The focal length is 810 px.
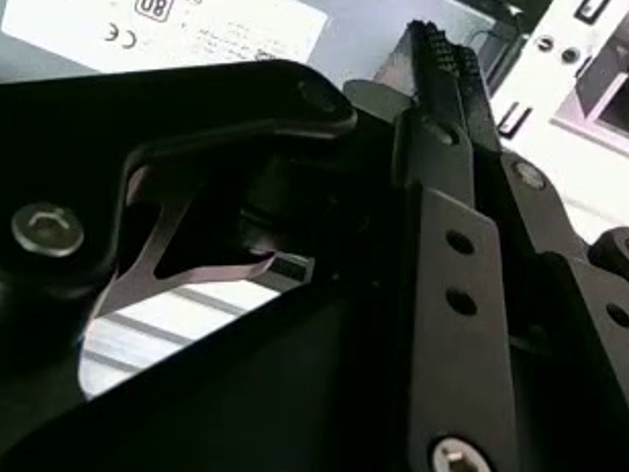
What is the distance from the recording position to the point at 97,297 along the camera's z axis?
0.255ft

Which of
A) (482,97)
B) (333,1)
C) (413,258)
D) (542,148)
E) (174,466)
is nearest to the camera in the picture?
(174,466)

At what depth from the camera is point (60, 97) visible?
94mm

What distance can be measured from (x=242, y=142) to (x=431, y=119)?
34 mm

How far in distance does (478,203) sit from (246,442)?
6.3 centimetres

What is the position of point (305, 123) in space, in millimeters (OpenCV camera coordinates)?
(-1, -15, 109)

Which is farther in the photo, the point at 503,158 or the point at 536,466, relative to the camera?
the point at 503,158

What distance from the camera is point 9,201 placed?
79 millimetres

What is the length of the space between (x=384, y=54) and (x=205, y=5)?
49mm

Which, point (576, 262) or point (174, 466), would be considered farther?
point (576, 262)

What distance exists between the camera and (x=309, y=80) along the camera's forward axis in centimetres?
11.8

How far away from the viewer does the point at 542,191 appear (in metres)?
0.122

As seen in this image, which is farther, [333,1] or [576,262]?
[333,1]

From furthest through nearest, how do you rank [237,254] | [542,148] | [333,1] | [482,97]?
[542,148] → [333,1] → [482,97] → [237,254]

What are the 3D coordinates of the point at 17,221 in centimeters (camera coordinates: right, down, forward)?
(-2.7, -0.2, 7.7)

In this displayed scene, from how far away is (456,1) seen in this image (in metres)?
0.199

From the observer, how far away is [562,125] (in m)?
0.401

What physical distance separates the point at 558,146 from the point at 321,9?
0.239m

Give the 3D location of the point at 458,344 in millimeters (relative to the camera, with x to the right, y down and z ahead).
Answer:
(14, 10, 78)

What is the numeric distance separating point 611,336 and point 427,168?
0.033m

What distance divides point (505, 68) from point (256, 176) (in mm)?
112

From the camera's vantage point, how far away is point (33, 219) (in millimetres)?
78

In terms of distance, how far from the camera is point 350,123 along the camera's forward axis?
0.115 meters
